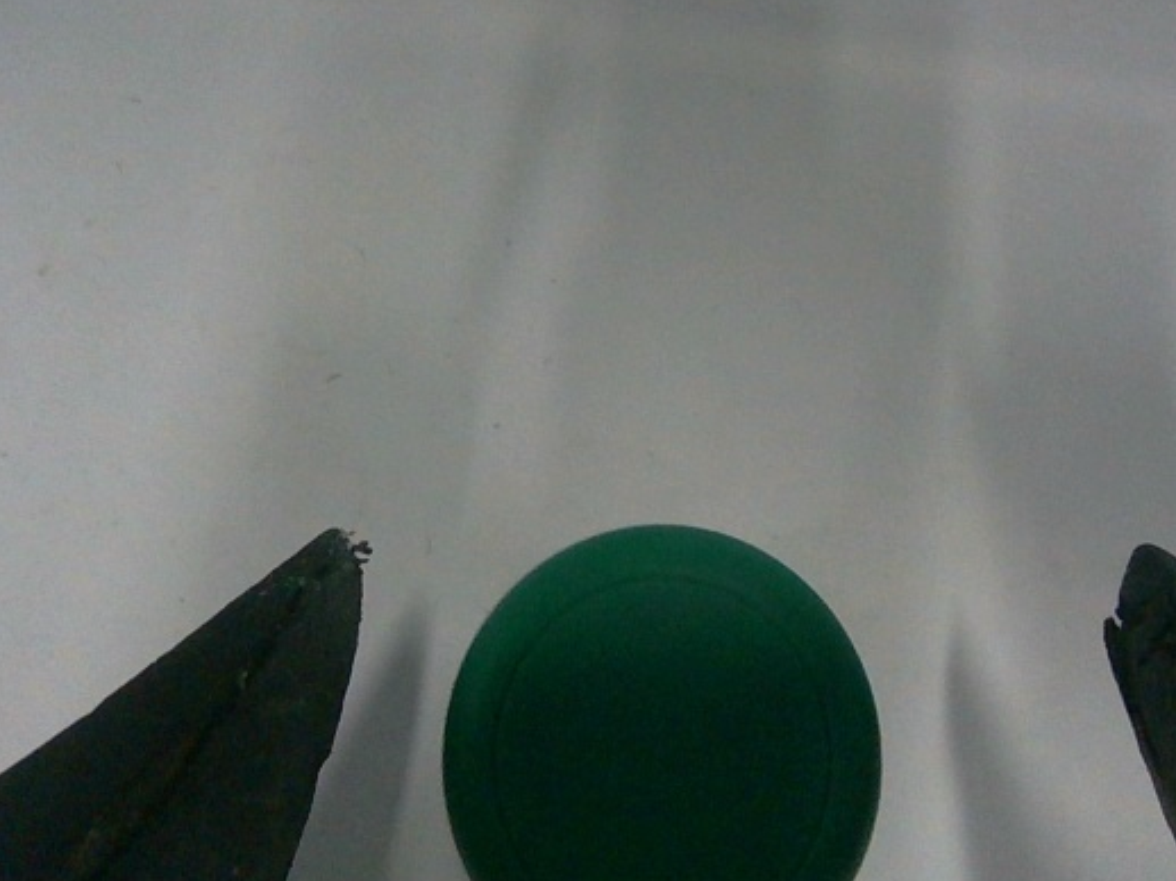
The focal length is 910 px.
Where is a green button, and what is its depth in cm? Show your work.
Position in the image: (664, 725)
Edges: (450, 706), (872, 706)
Apparent size = 872 − 450 = 422 px
Physical size ≈ 4.1 cm
Depth = focal length × physical size ÷ apparent size = 910 × 4.1 ÷ 422 = 8.8 cm
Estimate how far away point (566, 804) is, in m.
0.08
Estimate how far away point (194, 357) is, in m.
0.17
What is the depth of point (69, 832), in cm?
6.0
